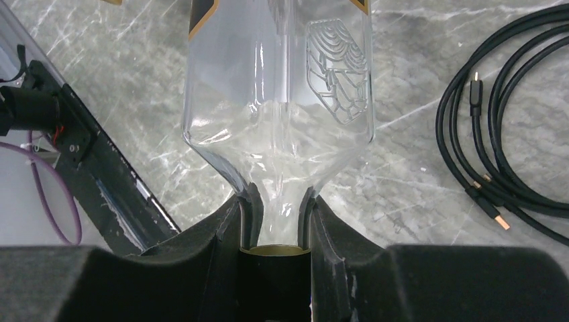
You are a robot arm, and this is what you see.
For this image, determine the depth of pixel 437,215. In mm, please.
249 mm
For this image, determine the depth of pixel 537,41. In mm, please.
211 mm
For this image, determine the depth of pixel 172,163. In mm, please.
373 mm
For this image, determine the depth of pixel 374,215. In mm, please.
271 mm
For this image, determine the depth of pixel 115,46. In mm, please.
408 mm
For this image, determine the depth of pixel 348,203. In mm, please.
280 mm
